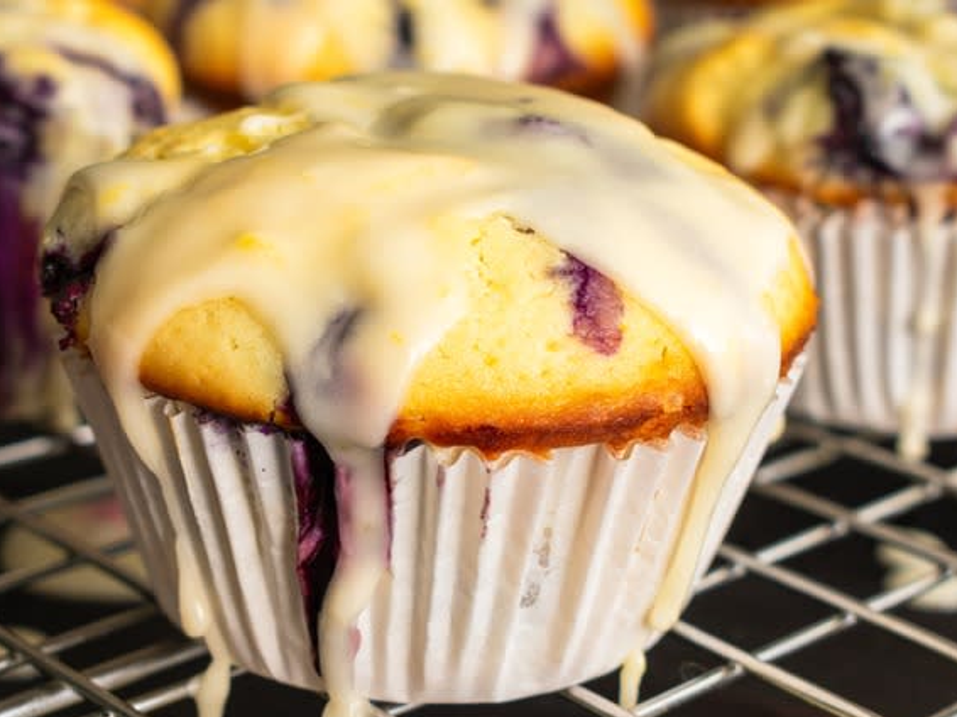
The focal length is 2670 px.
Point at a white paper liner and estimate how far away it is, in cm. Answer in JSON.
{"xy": [448, 565], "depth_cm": 26.1}
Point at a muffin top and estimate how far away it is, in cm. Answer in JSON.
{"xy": [428, 269], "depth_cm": 24.6}
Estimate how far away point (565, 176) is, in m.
0.258
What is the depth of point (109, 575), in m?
0.300
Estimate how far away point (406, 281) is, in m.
0.244
